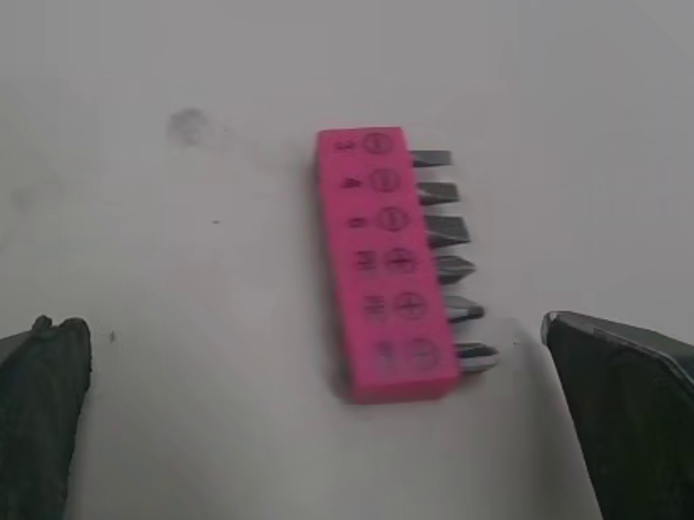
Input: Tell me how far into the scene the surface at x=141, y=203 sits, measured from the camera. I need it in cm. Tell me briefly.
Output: 11.6 centimeters or so.
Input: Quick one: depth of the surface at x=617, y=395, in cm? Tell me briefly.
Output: Depth: 8.3 centimeters.
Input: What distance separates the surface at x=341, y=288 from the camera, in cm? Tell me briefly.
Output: About 10.2 centimeters.
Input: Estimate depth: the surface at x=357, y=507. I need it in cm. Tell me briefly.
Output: Around 9.5 centimeters.
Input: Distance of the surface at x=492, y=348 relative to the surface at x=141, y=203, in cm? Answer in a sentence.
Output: I get 6.5 centimeters.
